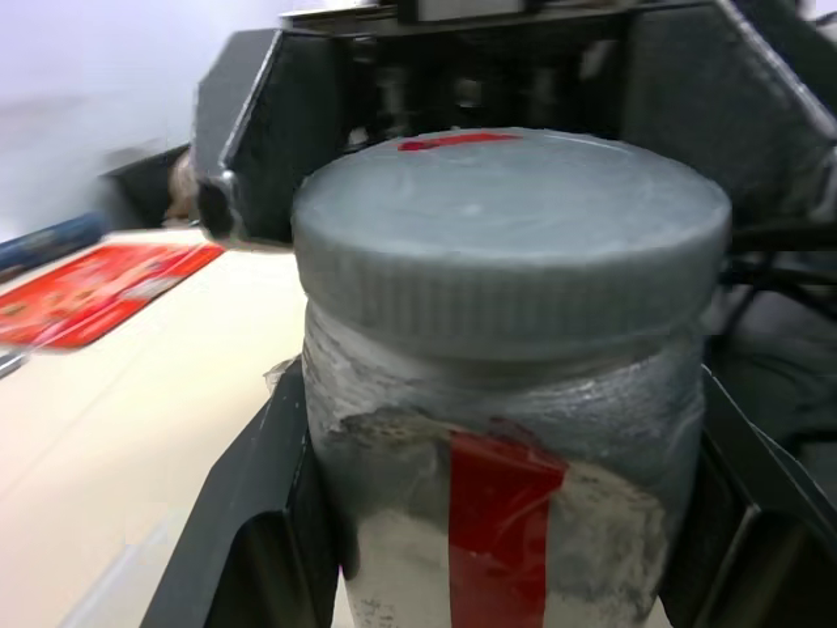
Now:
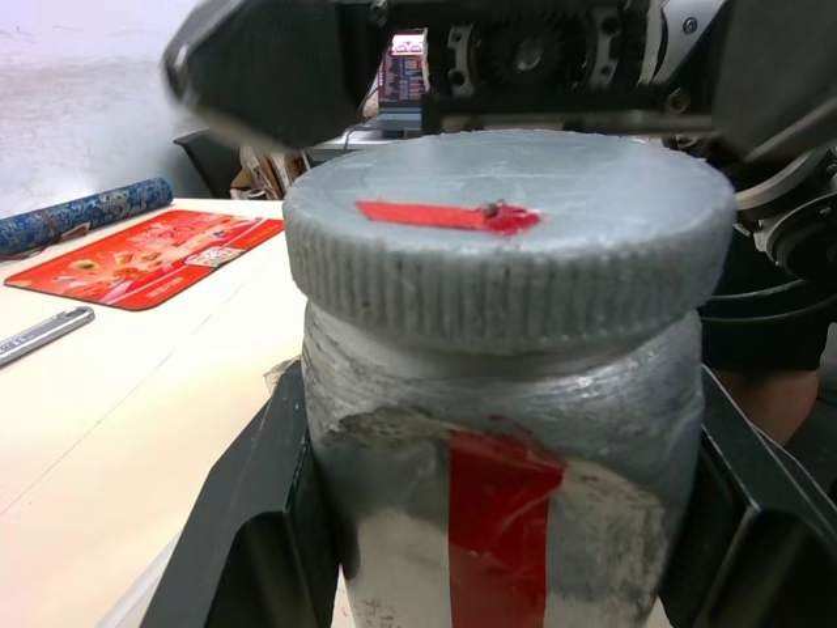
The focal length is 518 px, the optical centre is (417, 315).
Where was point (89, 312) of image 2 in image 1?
[21, 355]
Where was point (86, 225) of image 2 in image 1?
[11, 270]
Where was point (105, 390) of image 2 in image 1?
[38, 433]
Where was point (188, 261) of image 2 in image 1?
[123, 295]
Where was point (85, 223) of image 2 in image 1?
[10, 267]
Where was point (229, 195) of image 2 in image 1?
[162, 226]
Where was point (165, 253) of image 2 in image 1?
[98, 289]
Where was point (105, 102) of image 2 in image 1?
[23, 142]
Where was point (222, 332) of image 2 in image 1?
[161, 362]
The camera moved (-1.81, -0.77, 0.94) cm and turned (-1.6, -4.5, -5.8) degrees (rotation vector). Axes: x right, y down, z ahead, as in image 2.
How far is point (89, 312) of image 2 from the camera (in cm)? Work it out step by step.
In image 1: (21, 355)
Lens distortion: small
With the camera's turn undone = (21, 355) rotated by (1.6, 4.5, 5.8) degrees = (81, 303)
Shift in y = 303 - 312 = -9 px, too small to triangulate
Depth by eye ~ 49.1 cm
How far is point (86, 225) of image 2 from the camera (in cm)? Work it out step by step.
In image 1: (11, 270)
Lens distortion: small
With the camera's turn undone = (11, 270) rotated by (1.6, 4.5, 5.8) degrees = (78, 222)
Shift in x = 78 - 86 = -8 px, too small to triangulate
Depth by eye ~ 72.1 cm
